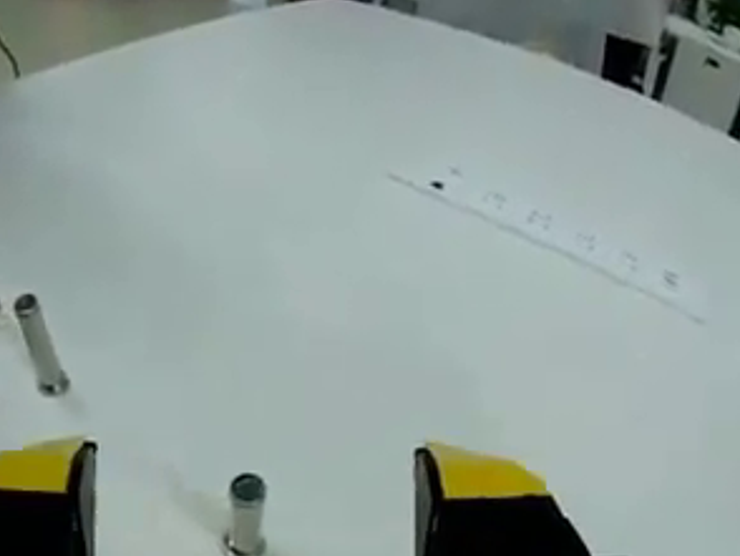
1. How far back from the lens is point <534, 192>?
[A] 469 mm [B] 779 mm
A
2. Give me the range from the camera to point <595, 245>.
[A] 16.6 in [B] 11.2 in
A
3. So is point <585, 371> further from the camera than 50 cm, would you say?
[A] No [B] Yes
A
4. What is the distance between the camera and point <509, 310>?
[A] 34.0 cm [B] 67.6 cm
A
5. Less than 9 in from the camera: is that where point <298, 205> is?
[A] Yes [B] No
B
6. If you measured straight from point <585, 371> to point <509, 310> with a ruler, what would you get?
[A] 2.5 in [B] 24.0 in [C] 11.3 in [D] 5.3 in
A
